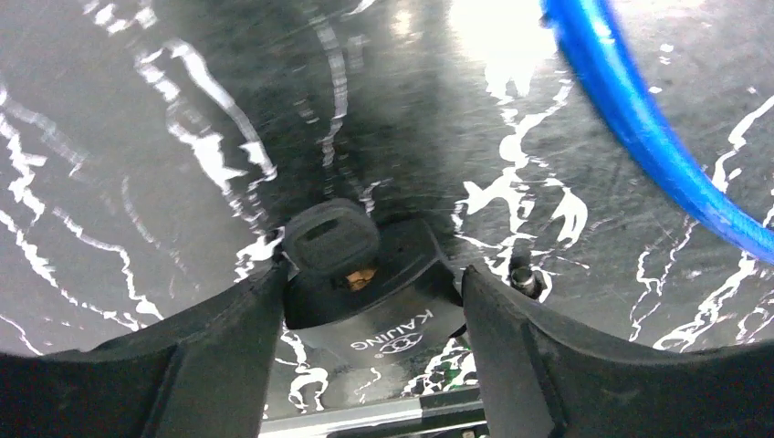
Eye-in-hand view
How far must I push the gripper forward so the fingertips line up with the blue hose seen at <630, 118>? Use a full sentence.
Answer:
In the pointing direction, the distance still to close between the jaws and the blue hose seen at <630, 118> is 1.5 cm.
With a tolerance of 4 cm, is the gripper pointed at the tiny metal stub seen at <526, 279>?
Answer:
No
How far away from the fingertips is the rounded black cap seen at <330, 236>? Use a full sentence.
Answer:
The straight-line distance between the gripper tips and the rounded black cap seen at <330, 236> is 3.0 cm.
Should the hand be moved left or right to match up with the blue hose seen at <630, 118>? Use a full sentence.
Answer:
To reach the blue hose seen at <630, 118>, the hand has to go right.
